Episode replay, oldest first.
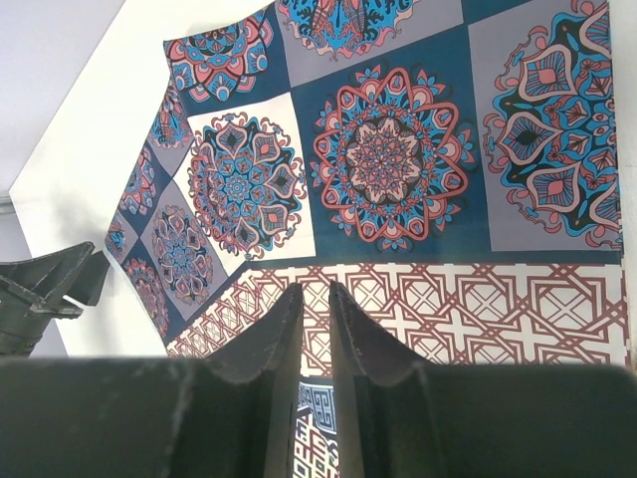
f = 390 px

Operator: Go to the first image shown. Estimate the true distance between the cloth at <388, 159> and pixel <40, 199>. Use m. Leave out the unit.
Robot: 0.668
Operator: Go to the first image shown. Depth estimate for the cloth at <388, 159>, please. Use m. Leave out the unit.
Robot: 0.231
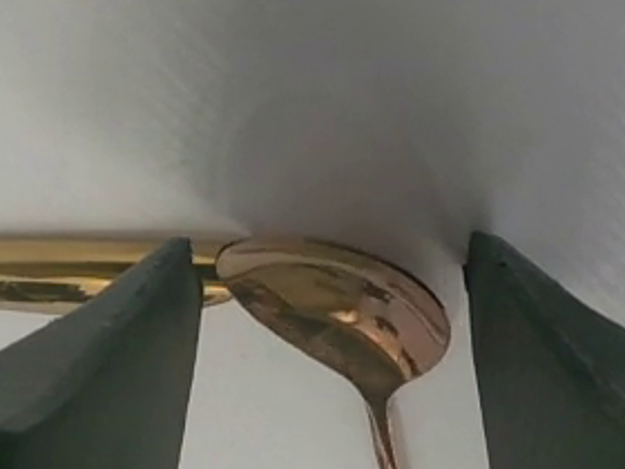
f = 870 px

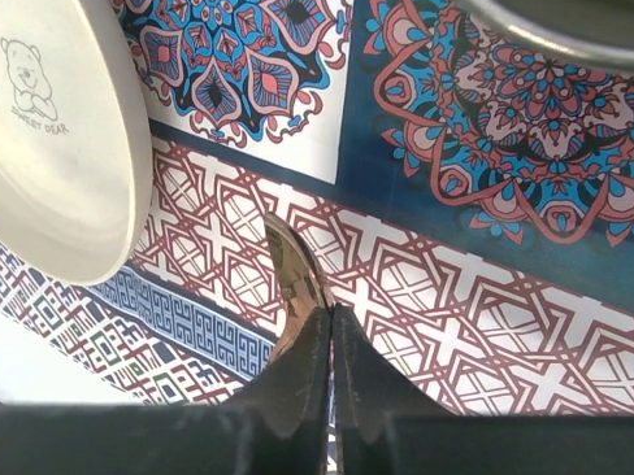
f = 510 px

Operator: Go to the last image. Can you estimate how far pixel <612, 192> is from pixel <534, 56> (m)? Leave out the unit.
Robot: 0.043
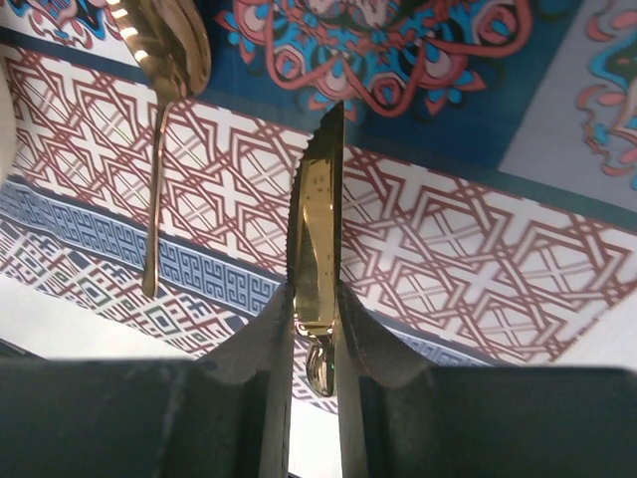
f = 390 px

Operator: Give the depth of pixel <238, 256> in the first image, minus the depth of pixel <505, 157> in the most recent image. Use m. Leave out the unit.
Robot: 0.224
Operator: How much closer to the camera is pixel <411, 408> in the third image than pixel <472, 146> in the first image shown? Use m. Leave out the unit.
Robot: 0.124
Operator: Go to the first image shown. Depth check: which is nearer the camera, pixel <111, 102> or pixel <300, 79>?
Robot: pixel <300, 79>
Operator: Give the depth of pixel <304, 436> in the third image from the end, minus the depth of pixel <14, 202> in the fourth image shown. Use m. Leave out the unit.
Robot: -0.053
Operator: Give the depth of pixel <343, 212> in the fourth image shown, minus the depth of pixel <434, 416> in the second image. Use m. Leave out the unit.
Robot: -0.024
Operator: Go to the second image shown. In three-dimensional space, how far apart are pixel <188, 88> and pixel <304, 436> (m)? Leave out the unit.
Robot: 0.088
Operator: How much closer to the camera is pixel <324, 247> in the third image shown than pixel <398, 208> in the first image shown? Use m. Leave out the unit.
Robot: 0.034
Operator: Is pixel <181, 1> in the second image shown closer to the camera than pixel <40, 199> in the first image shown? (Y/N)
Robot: Y
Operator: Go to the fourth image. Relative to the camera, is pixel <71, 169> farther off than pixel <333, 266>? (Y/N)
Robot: Y
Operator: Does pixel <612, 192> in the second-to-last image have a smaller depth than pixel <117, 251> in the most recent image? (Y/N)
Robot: Y
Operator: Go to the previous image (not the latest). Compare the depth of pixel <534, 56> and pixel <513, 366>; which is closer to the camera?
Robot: pixel <534, 56>
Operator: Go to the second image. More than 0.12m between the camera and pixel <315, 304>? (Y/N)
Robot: Y
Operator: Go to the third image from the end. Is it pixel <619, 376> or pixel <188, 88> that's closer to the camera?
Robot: pixel <619, 376>
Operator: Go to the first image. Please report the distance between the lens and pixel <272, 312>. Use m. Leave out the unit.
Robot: 0.109
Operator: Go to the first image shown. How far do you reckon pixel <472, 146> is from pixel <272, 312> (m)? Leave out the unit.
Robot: 0.146
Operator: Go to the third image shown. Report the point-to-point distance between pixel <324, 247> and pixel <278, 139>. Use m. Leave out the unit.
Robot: 0.045
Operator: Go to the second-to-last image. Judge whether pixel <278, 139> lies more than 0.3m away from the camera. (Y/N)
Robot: N
